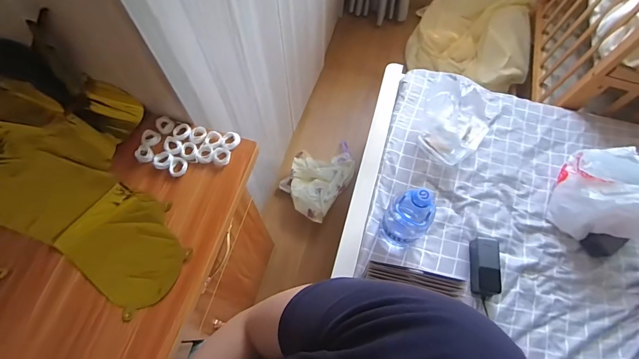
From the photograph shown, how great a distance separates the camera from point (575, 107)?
1040mm

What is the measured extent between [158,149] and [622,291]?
3.466 feet

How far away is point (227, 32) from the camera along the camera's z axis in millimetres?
633

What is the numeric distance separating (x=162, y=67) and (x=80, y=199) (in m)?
0.243

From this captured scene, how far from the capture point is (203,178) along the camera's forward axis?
1.796ft

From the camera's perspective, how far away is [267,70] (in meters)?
0.897

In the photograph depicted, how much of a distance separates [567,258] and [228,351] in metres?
0.842

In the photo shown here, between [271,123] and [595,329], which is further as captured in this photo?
[271,123]

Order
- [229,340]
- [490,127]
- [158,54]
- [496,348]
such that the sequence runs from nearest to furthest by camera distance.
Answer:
1. [496,348]
2. [229,340]
3. [158,54]
4. [490,127]

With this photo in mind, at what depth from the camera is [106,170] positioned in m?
0.545

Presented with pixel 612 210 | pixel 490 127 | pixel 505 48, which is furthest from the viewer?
pixel 505 48

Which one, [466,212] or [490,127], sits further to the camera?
[490,127]

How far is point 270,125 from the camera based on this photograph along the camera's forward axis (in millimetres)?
1050

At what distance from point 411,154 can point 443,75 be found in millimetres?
301

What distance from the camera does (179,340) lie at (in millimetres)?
461

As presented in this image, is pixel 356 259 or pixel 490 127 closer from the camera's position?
pixel 356 259

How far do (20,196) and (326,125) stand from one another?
3.593 feet

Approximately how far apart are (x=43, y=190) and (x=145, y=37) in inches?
11.70

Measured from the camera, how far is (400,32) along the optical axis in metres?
1.754

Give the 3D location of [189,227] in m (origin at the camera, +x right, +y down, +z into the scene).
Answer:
(-0.198, 0.073, 0.514)

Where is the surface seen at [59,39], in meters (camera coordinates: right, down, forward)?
(-0.354, -0.191, 0.458)

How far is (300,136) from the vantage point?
143.9 centimetres

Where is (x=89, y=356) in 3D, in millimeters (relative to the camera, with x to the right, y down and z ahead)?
(-300, 231, 438)
